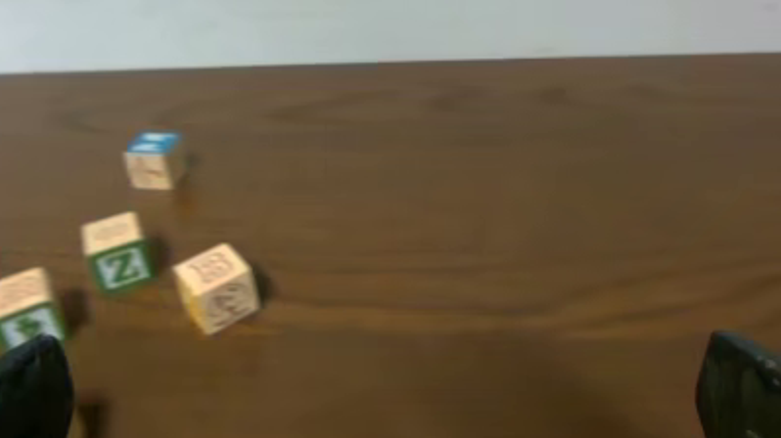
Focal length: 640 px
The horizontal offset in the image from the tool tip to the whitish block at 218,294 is 7.8 cm left.
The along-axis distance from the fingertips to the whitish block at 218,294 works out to 18.9 cm.
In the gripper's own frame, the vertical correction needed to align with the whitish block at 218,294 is 12.4 cm down.
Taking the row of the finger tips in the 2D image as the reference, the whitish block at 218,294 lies above it.
